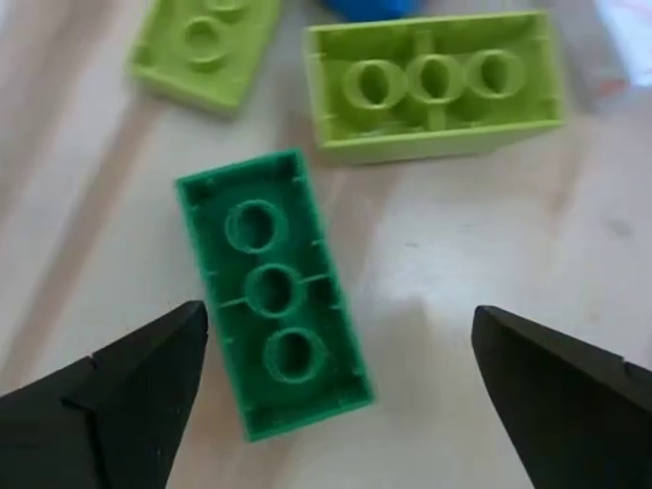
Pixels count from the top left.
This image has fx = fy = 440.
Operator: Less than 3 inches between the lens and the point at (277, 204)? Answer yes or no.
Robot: no
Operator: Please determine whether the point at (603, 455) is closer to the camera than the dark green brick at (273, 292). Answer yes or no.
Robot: yes
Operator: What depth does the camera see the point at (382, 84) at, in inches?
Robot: 4.6 inches
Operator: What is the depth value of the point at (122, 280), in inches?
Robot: 4.8 inches
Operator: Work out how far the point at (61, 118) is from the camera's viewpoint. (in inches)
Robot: 4.9 inches
